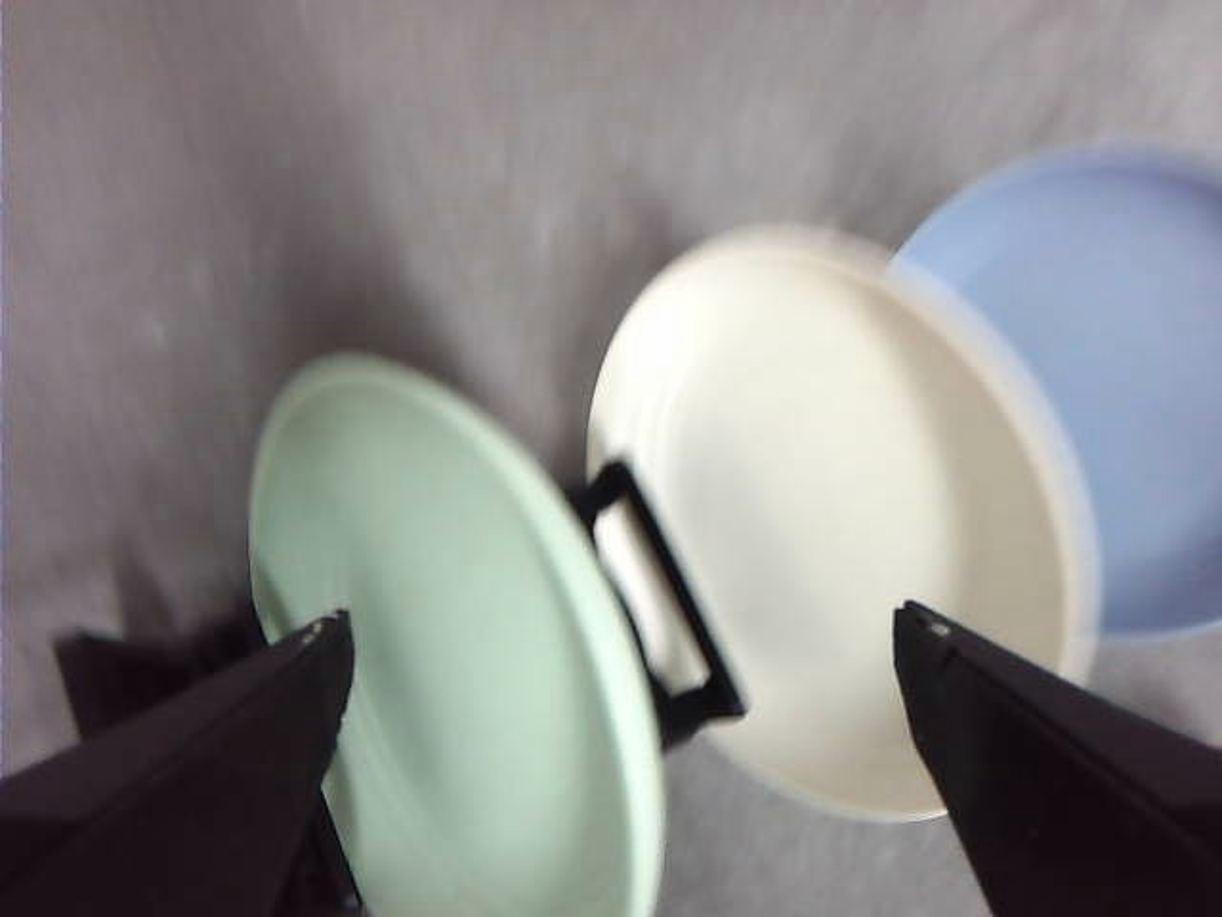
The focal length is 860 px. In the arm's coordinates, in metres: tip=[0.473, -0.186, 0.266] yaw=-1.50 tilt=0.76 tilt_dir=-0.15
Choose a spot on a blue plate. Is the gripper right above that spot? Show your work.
Blue plate: pixel (1089, 253)
Where the gripper would land: (547, 709)
Offset right in the image ≈ 0.218 m
Offset up in the image ≈ 0.184 m
Image right, in the arm's axes = (cos(yaw), sin(yaw)) = (cos(-1.50), sin(-1.50)) = (0.071, -0.997)
Image up, in the arm's axes = (-sin(yaw), cos(yaw)) = (0.997, 0.071)
Move = offset right × image right + offset up × image up = 0.218 × (0.071, -0.997) + 0.184 × (0.997, 0.071) = (0.199, -0.204) m
Target = tip + move = (0.473, -0.186) + (0.199, -0.204) = (0.672, -0.390) m
Distance to move = √(0.199² + (-0.204)²) = 0.285 m
Lined up (within 0.02 m)? 0.285 ≥ 0.02, so no
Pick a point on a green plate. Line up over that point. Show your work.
Green plate: pixel (493, 788)
Where the gripper would land: (547, 709)
Offset right in the image ≈ -0.010 m
Offset up in the image ≈ -0.018 m
Image right, in the arm's axes = (cos(yaw), sin(yaw)) = (cos(-1.50), sin(-1.50)) = (0.071, -0.997)
Image up, in the arm's axes = (-sin(yaw), cos(yaw)) = (0.997, 0.071)
Move = offset right × image right + offset up × image up = -0.010 × (0.071, -0.997) + (-0.018) × (0.997, 0.071) = (-0.019, 0.009) m
Target = tip + move = (0.473, -0.186) + (-0.019, 0.009) = (0.454, -0.177) m
Distance to move = √((-0.019)² + 0.009²) = 0.021 m
Lined up to begin with (within 0.02 m)? 0.021 ≥ 0.02, so no
